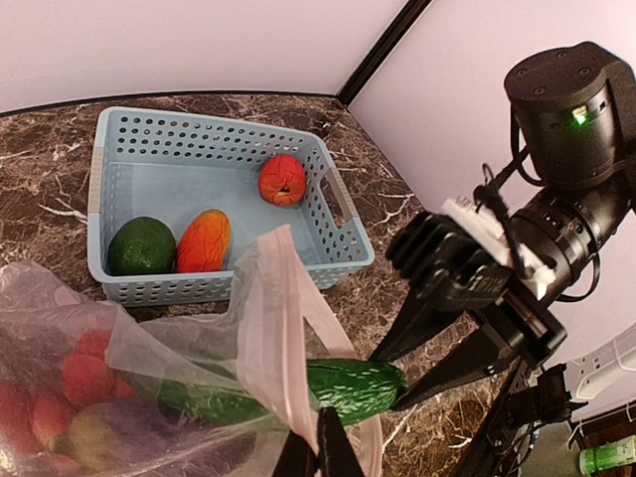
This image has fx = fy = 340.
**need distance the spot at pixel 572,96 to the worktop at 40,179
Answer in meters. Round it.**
0.47

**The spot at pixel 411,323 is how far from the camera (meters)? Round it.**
0.19

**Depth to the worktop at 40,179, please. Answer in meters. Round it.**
0.31

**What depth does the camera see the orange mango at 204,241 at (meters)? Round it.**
0.33

